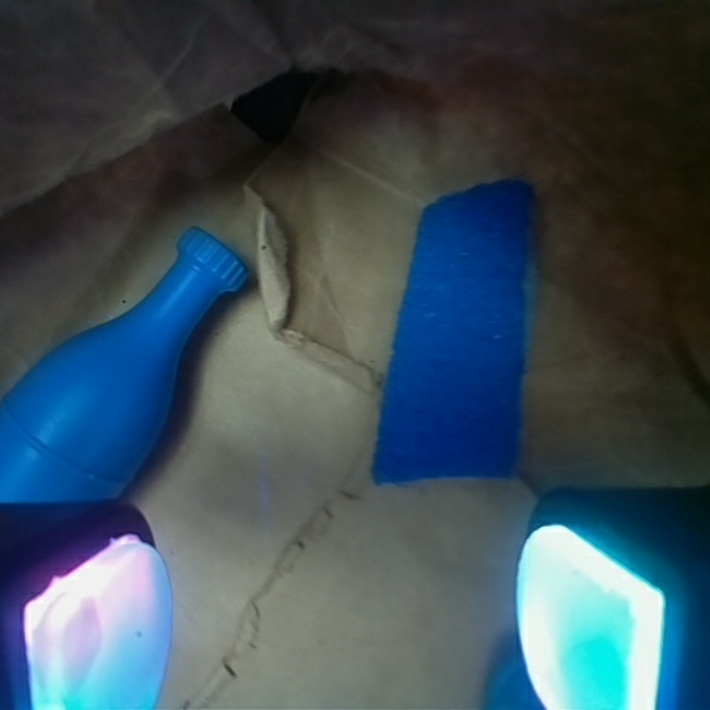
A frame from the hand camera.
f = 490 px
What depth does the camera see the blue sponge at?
~9.8 centimetres
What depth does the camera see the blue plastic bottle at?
~10.2 centimetres
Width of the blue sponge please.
~2.6 centimetres
